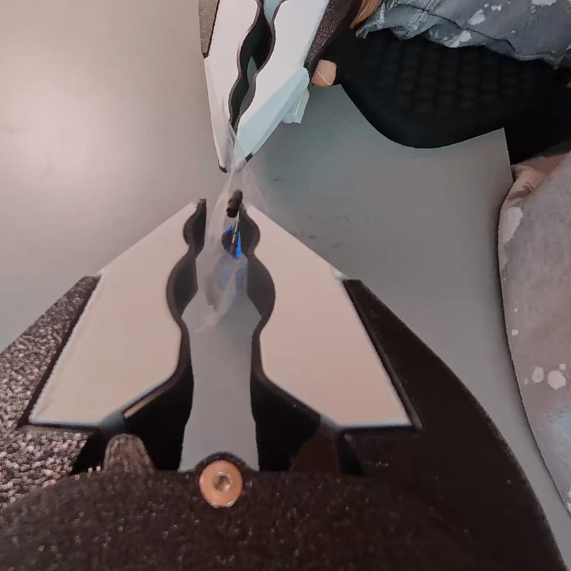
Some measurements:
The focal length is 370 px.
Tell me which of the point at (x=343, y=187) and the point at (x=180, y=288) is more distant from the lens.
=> the point at (x=343, y=187)
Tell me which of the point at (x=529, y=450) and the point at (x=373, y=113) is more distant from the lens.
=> the point at (x=373, y=113)
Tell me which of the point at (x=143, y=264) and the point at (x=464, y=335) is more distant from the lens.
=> the point at (x=464, y=335)
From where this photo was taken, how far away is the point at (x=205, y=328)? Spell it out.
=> two hundred twenty-five millimetres
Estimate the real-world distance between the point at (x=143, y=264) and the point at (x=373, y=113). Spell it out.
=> two hundred sixty-two millimetres
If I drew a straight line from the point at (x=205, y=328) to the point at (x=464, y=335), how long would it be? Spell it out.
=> one hundred sixty-two millimetres
